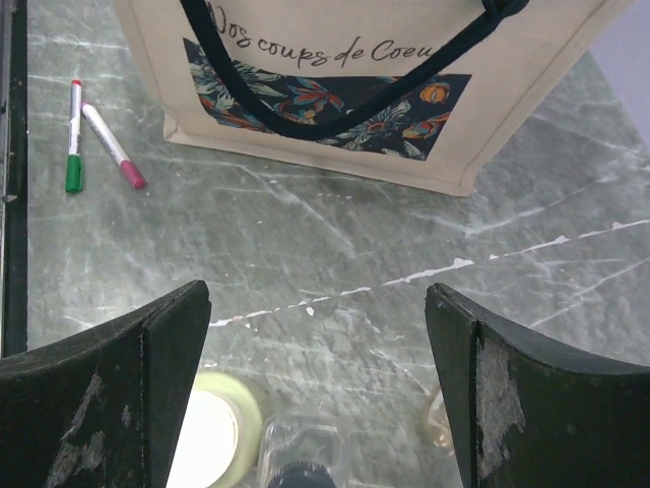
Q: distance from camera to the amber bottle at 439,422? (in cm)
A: Looks like 35.8cm.
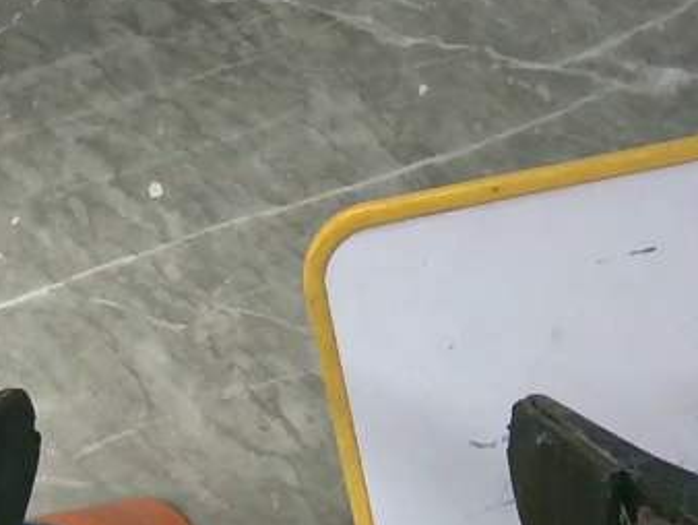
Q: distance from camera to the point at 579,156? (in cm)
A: Looks like 37.1cm.
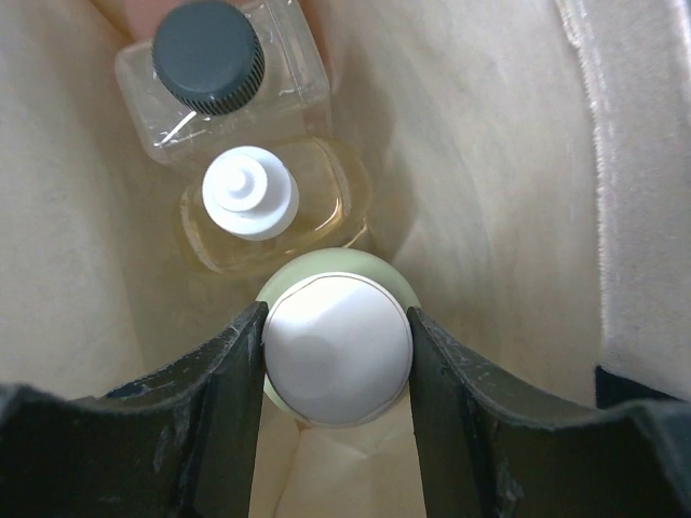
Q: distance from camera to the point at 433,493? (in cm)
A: Looks like 9.9cm.
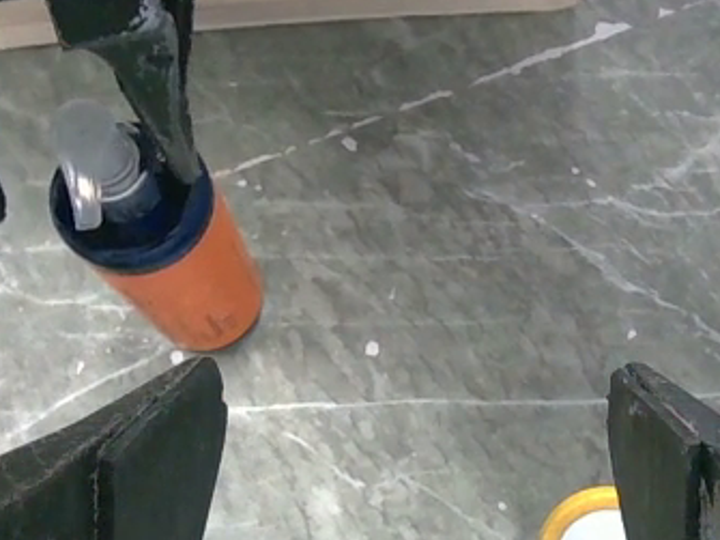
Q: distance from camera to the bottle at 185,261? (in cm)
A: Looks like 31.1cm.
